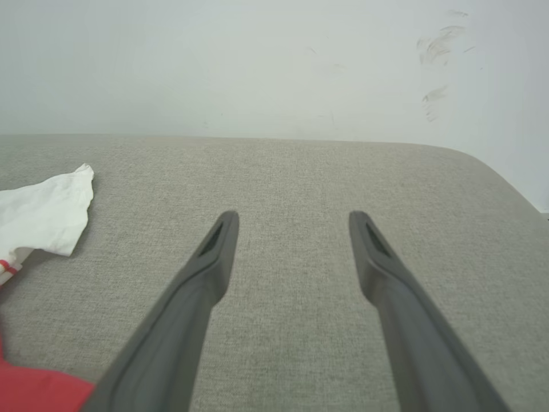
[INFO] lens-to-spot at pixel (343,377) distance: 0.16 meters
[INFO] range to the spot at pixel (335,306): 0.19 meters
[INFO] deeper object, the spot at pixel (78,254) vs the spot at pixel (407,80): The spot at pixel (407,80)
